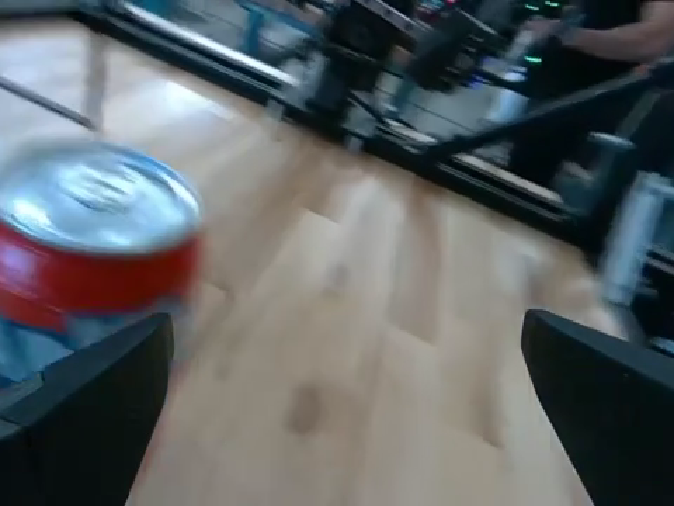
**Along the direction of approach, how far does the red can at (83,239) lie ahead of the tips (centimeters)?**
0.9

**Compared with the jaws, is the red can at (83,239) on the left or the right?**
left

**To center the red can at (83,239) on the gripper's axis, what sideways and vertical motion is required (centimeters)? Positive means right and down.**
[-6.5, -2.1]

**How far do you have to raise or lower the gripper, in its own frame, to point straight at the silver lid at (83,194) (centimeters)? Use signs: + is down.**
-2.9

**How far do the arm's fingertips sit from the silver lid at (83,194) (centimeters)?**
8.0

